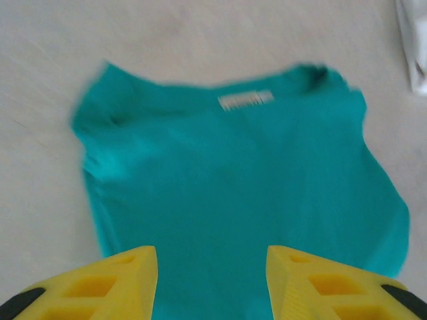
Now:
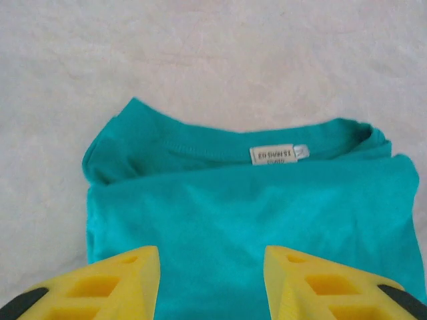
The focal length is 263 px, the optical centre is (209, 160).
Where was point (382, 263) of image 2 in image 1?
hidden
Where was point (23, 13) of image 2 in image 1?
out of view
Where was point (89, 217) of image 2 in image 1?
hidden
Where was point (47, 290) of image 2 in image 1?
on the gripper
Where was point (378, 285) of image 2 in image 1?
on the gripper
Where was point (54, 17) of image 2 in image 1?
[20, 90]
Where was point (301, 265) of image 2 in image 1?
on the gripper
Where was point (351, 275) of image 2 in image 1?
on the gripper
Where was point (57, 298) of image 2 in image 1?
on the gripper
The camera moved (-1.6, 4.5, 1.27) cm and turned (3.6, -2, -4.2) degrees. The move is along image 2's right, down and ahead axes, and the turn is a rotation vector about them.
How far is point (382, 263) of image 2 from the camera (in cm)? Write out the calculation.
Same point in image 1: hidden, so can't triangulate
Depth ≈ 18.4 cm
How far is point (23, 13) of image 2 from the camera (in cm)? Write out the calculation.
Same point in image 1: out of view, so can't triangulate
Depth ≈ 15.3 cm
